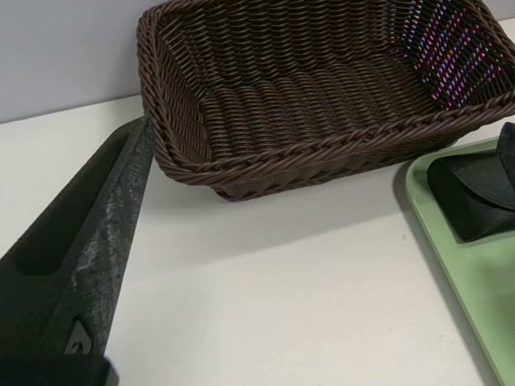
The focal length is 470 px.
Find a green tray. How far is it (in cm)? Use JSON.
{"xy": [494, 266], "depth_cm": 36.7}
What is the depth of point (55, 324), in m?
0.069
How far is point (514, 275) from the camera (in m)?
0.363
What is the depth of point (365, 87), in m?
0.476
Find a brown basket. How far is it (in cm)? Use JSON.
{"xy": [325, 72], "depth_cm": 49.2}
